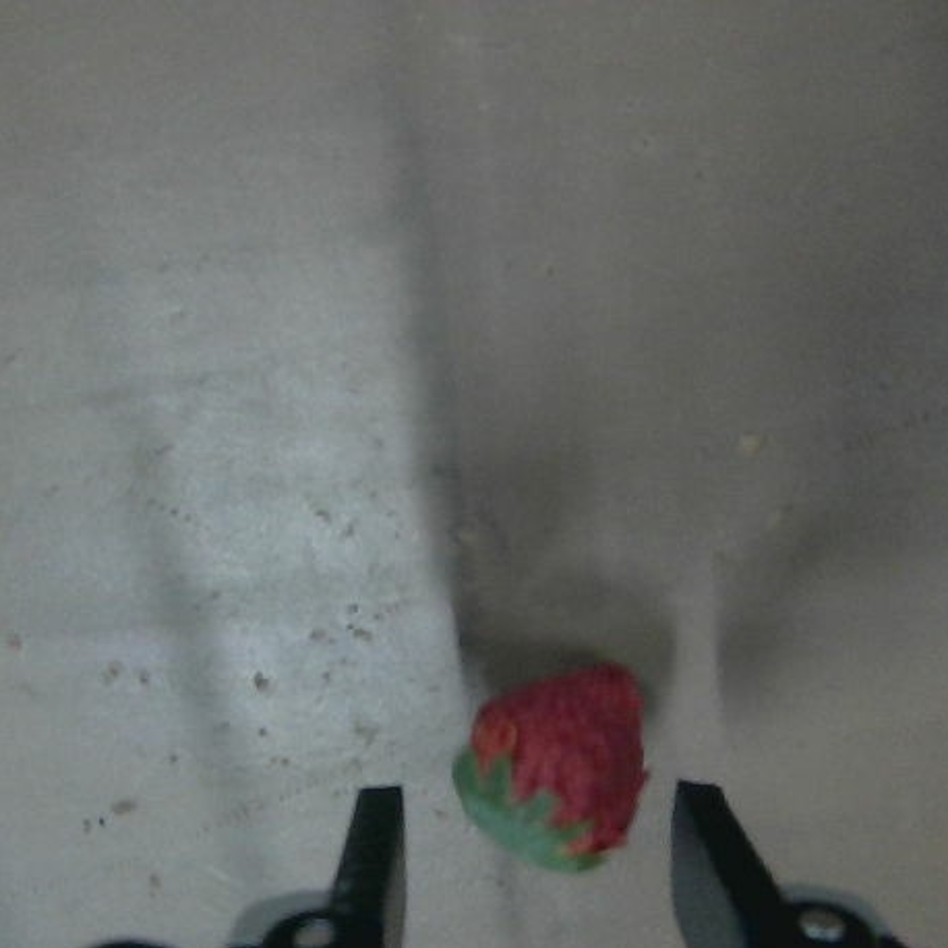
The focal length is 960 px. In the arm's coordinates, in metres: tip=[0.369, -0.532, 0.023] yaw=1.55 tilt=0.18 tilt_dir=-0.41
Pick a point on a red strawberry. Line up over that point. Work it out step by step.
Red strawberry: pixel (551, 777)
Going straight down, the gripper lands at: (539, 849)
Gap right in the image ≈ 0.002 m
Gap up in the image ≈ 0.013 m
Image right, in the arm's axes = (cos(yaw), sin(yaw)) = (cos(1.55), sin(1.55)) = (0.021, 1.000)
Image up, in the arm's axes = (-sin(yaw), cos(yaw)) = (-1.000, 0.021)
Move = gap right × image right + gap up × image up = 0.002 × (0.021, 1.000) + 0.013 × (-1.000, 0.021) = (-0.013, 0.002) m
Target = tip + move = (0.369, -0.532) + (-0.013, 0.002) = (0.356, -0.530) m
Length of the move = √((-0.013)² + 0.002²) = 0.013 m
Lined up before the move (within 0.02 m)? 0.013 < 0.02, so yes
